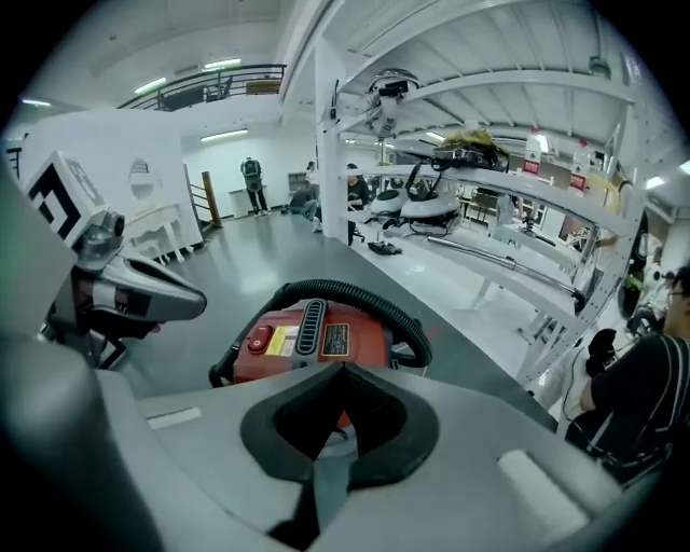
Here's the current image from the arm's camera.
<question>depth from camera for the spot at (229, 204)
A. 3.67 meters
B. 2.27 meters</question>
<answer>A</answer>
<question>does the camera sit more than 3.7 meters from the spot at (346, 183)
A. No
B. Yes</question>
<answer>A</answer>
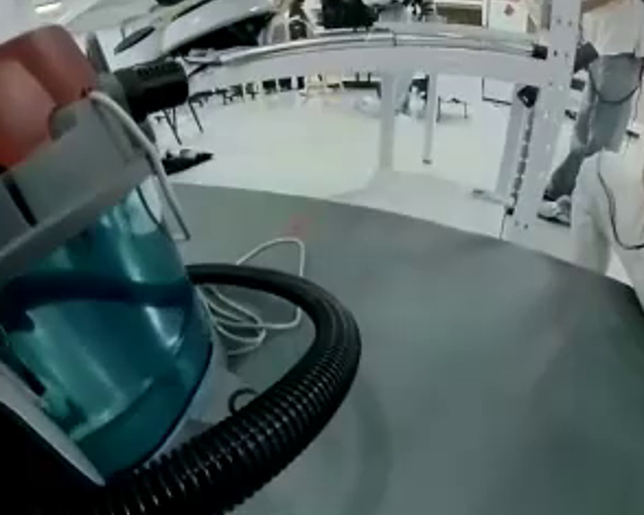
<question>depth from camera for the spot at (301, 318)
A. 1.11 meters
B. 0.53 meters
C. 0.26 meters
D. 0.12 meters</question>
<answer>B</answer>
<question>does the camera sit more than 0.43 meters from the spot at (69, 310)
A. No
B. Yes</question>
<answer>A</answer>
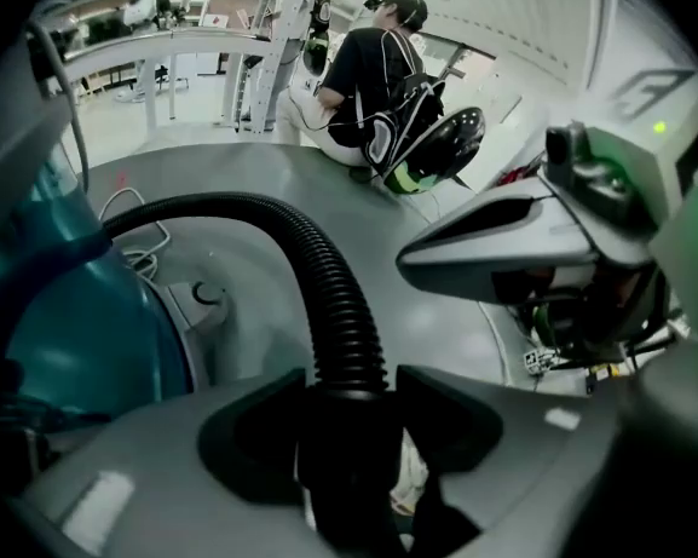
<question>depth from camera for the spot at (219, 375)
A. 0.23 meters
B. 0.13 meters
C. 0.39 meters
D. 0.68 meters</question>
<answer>A</answer>
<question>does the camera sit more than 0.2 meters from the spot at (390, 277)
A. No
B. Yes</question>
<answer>B</answer>
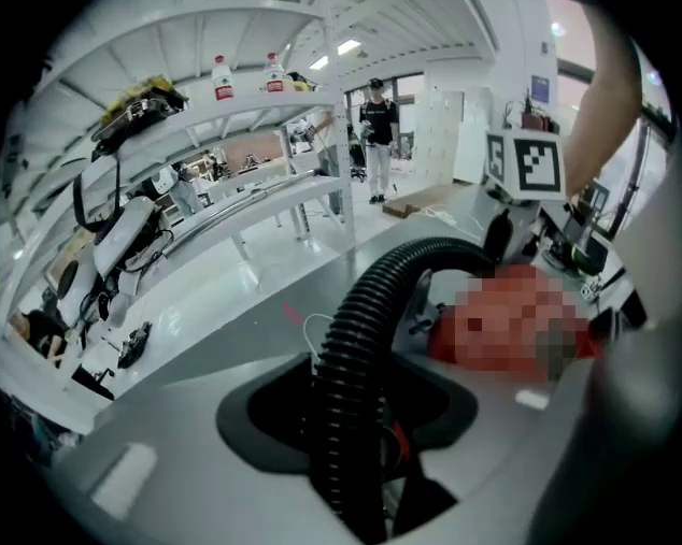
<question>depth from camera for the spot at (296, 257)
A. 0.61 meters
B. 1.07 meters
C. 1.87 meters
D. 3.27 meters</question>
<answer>B</answer>
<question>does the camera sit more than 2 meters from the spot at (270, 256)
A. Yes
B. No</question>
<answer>B</answer>
